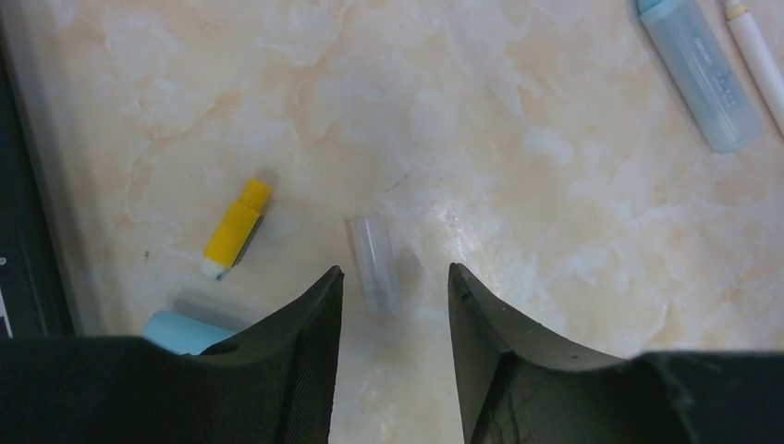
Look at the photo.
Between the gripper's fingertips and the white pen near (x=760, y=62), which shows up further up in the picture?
the white pen near (x=760, y=62)
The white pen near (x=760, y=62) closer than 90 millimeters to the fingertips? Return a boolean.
false
